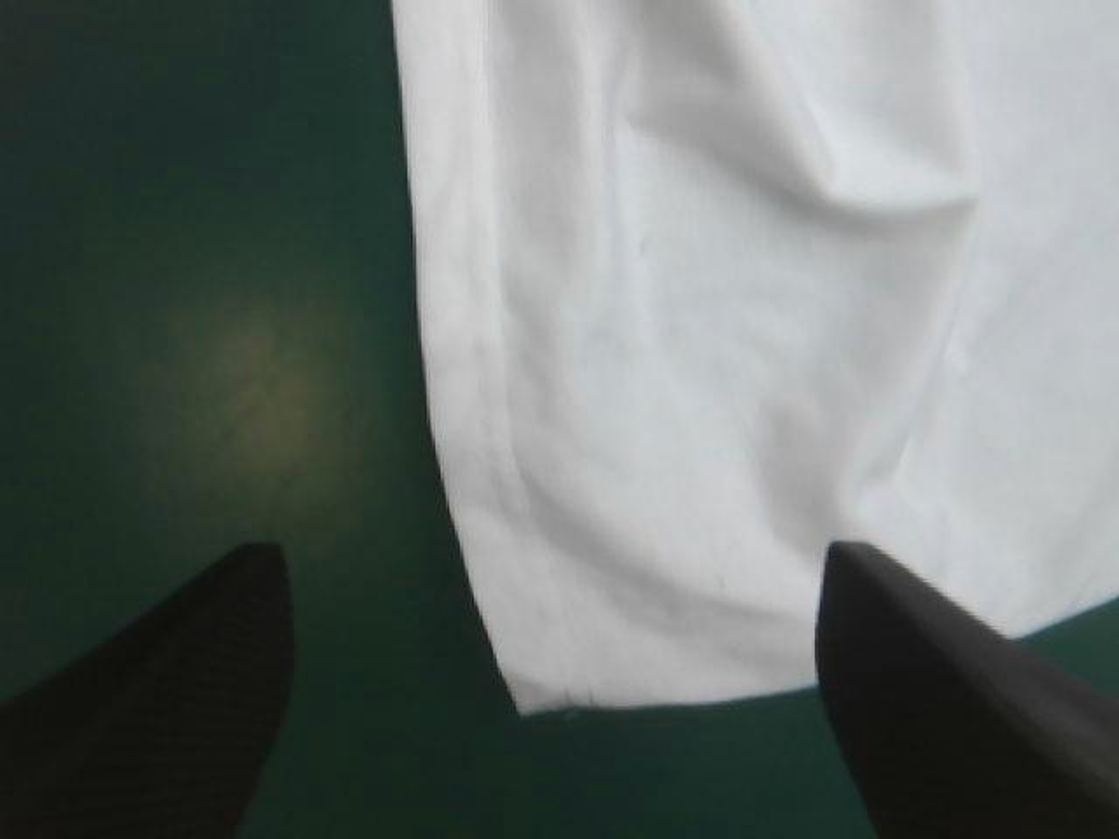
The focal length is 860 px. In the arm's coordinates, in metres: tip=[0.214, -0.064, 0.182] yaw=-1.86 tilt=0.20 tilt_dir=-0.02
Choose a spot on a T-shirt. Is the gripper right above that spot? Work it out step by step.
T-shirt: pixel (700, 350)
Spot straight below the gripper: (578, 429)
Gap right in the image ~ 0.032 m
Gap up in the image ~ 0.020 m
Image right, in the arm's axes = (cos(yaw), sin(yaw)) = (cos(-1.86), sin(-1.86)) = (-0.285, -0.958)
Image up, in the arm's axes = (-sin(yaw), cos(yaw)) = (0.958, -0.285)
Move = gap right * image right + gap up * image up = 0.032 * (-0.285, -0.958) + 0.020 * (0.958, -0.285) = (0.010, -0.036) m
Target = tip + move = (0.214, -0.064) + (0.010, -0.036) = (0.224, -0.100) m
Length of the move = sqrt(0.010**2 + (-0.036)**2) = 0.037 m
Lined up (within 0.02 m)? 0.037 >= 0.02, so no
